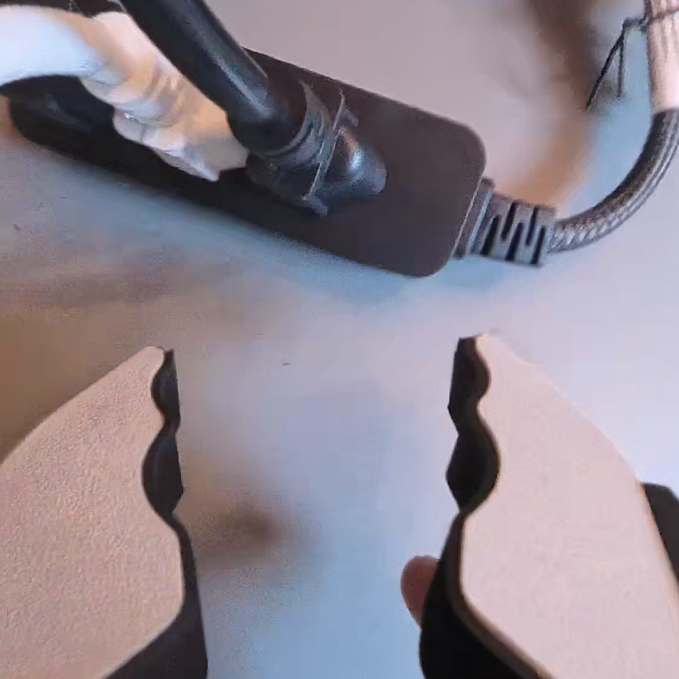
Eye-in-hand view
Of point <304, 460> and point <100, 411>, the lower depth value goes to point <100, 411>.
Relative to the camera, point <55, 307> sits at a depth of 18.0 centimetres.
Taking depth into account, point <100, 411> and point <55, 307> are 9.1 centimetres apart.
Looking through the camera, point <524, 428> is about 9.9 centimetres away.
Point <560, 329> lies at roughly 18.6 centimetres from the camera.
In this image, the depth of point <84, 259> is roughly 18.3 centimetres.
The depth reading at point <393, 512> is 17.1 centimetres.
